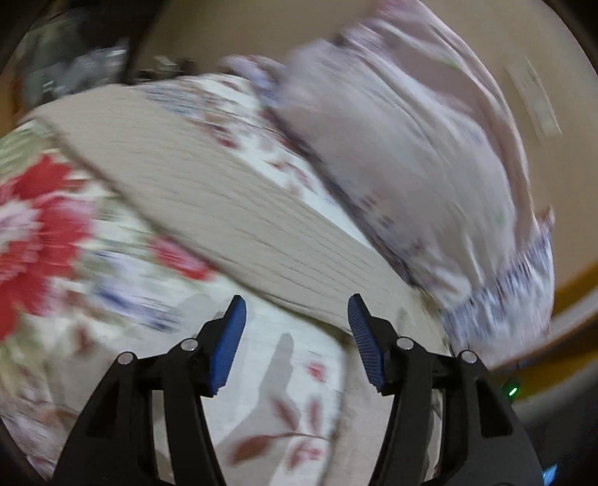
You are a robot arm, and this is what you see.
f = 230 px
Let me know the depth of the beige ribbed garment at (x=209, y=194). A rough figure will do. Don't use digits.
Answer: Fifteen centimetres
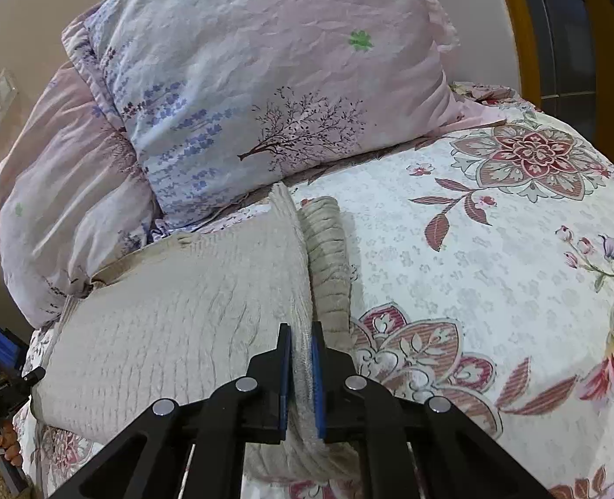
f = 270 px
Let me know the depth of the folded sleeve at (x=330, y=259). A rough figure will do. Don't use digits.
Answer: Eighteen centimetres
